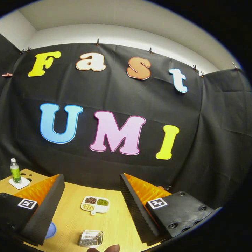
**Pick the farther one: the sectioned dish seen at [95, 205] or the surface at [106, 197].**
the surface at [106, 197]

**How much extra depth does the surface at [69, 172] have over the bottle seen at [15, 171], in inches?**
~13.2 inches

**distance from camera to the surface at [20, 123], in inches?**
~25.7 inches

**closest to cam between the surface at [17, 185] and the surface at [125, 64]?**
the surface at [17, 185]

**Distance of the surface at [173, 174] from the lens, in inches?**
~34.8 inches

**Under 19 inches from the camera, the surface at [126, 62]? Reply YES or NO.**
NO

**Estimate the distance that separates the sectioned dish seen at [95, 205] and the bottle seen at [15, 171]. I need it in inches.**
~22.1 inches

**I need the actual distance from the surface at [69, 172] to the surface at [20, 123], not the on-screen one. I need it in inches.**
~25.4 inches

